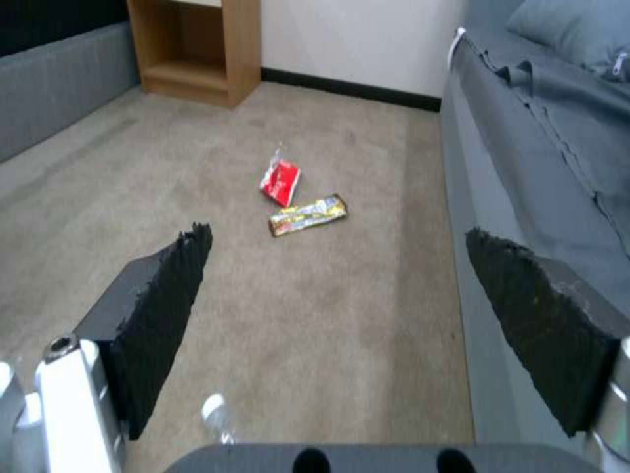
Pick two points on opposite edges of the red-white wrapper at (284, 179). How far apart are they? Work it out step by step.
Real size ≈ 9.2 cm
Edge pixels: (266, 171), (297, 186)
Size in the image = √((297 − 266)² + (186 − 171)²) = 34 px
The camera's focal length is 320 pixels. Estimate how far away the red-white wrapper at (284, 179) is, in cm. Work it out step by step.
Depth = focal length × real size ÷ size in the image = 320 × 9.2 ÷ 34 = 86.6 cm
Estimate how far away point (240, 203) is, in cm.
86.4
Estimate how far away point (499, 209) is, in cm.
42.2
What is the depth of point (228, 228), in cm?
79.4
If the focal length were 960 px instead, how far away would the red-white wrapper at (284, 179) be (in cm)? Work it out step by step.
Depth = focal length × real size ÷ size in the image = 960 × 9.2 ÷ 34 = 259.8 cm
